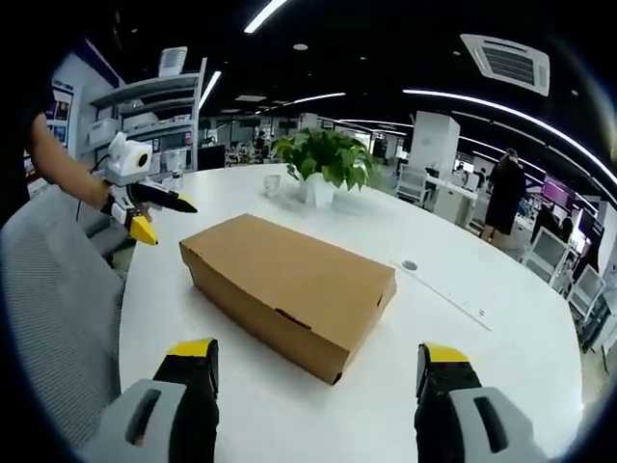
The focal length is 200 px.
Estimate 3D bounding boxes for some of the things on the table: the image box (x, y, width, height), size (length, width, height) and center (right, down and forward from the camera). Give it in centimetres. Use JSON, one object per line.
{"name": "brown cardboard box", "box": [180, 214, 216, 170], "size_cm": [28.9, 14.4, 9.2], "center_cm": [-4.5, 7.8, 28.0]}

